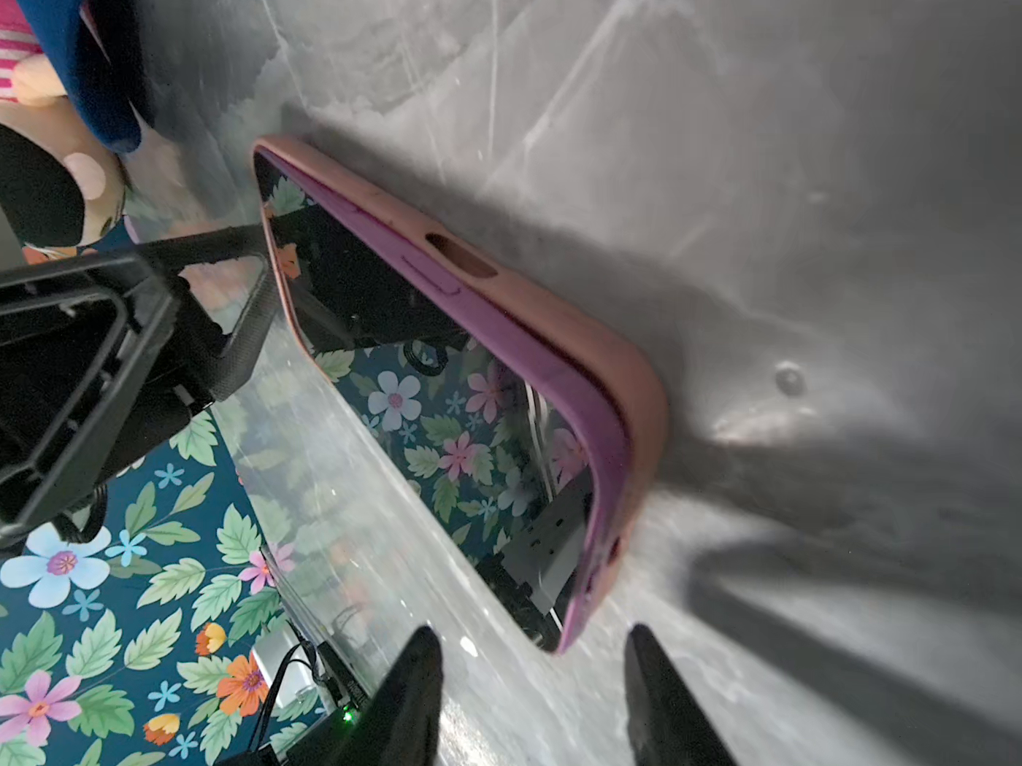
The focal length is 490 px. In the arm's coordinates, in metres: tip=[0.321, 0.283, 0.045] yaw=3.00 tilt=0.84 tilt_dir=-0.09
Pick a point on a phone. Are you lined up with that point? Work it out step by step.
Phone: pixel (506, 440)
Where the gripper would land if lowered vertically: (551, 620)
Error right in the image ≈ -0.027 m
Error up in the image ≈ 0.021 m
Image right, in the arm's axes = (cos(yaw), sin(yaw)) = (cos(3.00), sin(3.00)) = (-0.990, 0.141)
Image up, in the arm's axes = (-sin(yaw), cos(yaw)) = (-0.141, -0.990)
Move = error right * image right + error up * image up = -0.027 * (-0.990, 0.141) + 0.021 * (-0.141, -0.990) = (0.024, -0.025) m
New position = tip + move = (0.321, 0.283) + (0.024, -0.025) = (0.345, 0.258) m
Distance to move = sqrt(0.024^2 + (-0.025)^2) = 0.035 m
Lined up (within 0.02 m)? 0.035 >= 0.02, so no
